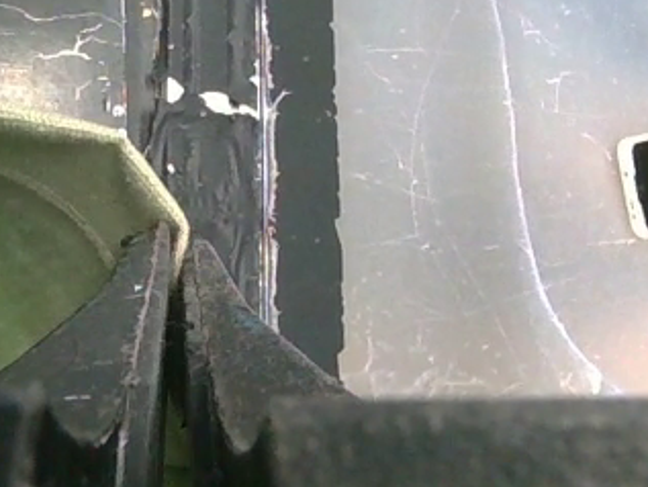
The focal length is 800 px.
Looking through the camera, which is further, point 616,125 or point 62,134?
point 616,125

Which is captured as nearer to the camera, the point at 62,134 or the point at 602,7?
the point at 62,134

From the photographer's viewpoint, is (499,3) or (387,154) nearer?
(387,154)

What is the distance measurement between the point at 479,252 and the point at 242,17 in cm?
23.3

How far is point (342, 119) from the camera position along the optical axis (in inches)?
20.52

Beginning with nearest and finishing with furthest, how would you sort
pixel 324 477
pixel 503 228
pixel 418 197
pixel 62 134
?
pixel 324 477
pixel 62 134
pixel 418 197
pixel 503 228

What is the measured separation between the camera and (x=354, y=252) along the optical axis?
0.52 meters

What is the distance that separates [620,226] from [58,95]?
46.1 cm

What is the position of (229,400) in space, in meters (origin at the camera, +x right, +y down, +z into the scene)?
(-0.009, 0.015, 0.077)

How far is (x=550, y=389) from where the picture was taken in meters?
0.61

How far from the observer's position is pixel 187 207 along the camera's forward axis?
1.484 feet

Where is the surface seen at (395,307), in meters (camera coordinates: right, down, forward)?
(0.043, 0.040, 0.532)

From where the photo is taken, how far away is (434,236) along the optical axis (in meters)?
0.56

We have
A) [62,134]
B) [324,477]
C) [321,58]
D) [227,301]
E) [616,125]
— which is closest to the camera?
[324,477]

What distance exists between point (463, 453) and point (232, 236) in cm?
43.6

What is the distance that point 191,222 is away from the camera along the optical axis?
453 mm

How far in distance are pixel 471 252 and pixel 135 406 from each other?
0.52m

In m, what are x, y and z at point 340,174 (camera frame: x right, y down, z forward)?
(0.009, -0.044, 0.515)

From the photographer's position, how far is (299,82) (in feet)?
1.65

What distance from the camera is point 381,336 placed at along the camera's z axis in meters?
0.52

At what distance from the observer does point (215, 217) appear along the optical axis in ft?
1.51

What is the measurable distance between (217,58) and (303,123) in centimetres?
6.9

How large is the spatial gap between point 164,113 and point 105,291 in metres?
0.35
